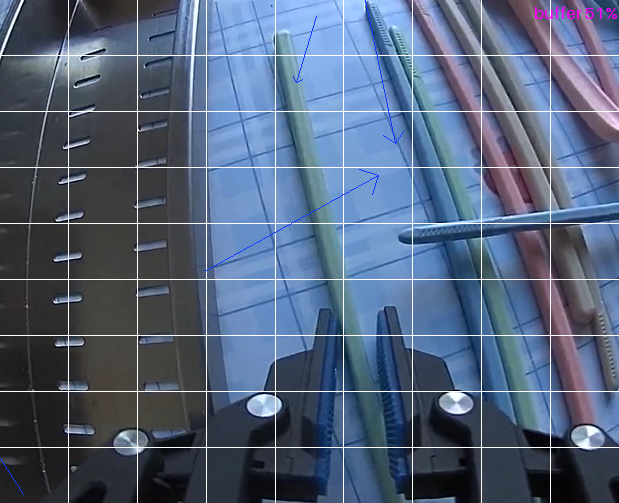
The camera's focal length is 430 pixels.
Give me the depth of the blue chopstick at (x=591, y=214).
120 mm.

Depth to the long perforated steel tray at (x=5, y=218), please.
136 mm.

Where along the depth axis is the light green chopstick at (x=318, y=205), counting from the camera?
141 mm.

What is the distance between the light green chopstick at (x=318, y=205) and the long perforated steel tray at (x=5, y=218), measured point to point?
122 mm.

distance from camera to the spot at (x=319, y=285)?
136 mm.

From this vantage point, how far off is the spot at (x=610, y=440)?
60 mm.

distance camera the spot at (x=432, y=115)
146 mm.

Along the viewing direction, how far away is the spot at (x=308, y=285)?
136 mm.

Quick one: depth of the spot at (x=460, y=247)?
133 mm.

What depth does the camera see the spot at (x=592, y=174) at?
136 mm.

